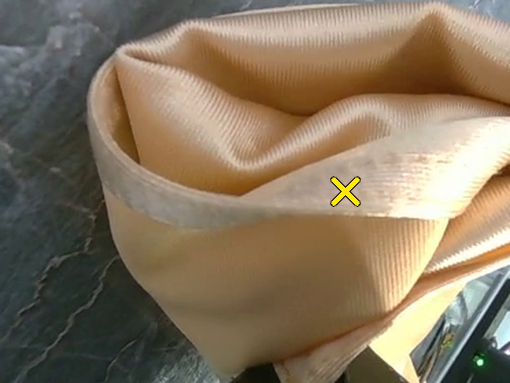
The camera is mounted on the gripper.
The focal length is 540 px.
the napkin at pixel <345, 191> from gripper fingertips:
8 centimeters
